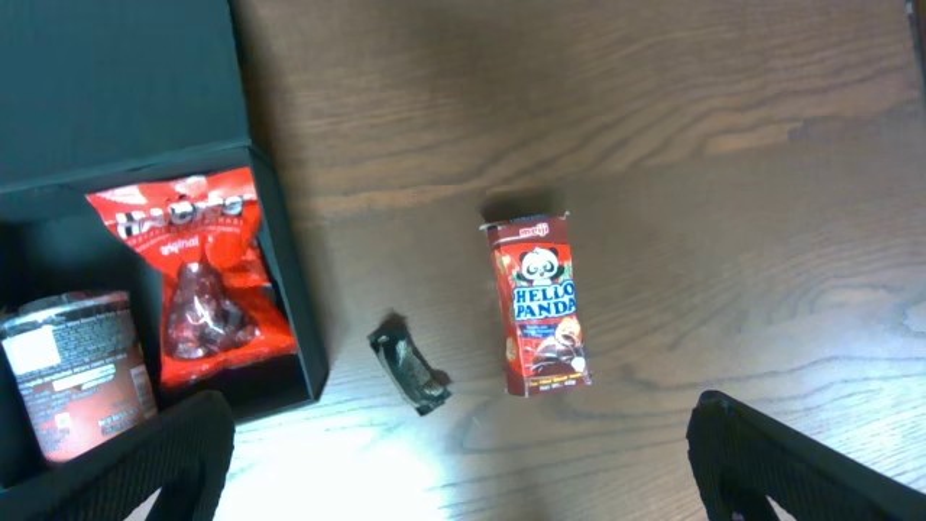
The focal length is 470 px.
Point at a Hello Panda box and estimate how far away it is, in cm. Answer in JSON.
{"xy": [528, 240], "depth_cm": 37.4}
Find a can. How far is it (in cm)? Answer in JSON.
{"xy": [73, 349], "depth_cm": 30.7}
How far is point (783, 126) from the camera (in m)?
0.473
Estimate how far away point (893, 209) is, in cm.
49.5
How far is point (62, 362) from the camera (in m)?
0.304
